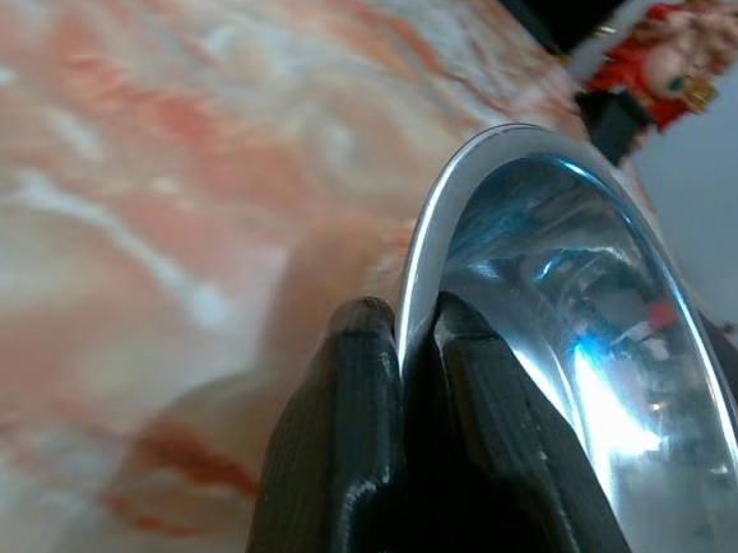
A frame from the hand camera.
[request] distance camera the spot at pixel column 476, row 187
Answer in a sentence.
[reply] The estimated depth of the spot at pixel column 476, row 187 from the camera is 11.3 cm.
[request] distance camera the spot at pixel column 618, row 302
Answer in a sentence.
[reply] The estimated depth of the spot at pixel column 618, row 302 from the camera is 19.5 cm.
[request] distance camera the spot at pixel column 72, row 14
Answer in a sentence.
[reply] The estimated depth of the spot at pixel column 72, row 14 from the camera is 19.4 cm.
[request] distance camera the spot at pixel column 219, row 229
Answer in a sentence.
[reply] The estimated depth of the spot at pixel column 219, row 229 from the camera is 18.4 cm.
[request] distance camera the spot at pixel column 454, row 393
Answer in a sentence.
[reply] The estimated depth of the spot at pixel column 454, row 393 from the camera is 6.9 cm.
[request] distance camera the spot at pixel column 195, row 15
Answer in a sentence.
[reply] The estimated depth of the spot at pixel column 195, row 15 from the camera is 24.4 cm.
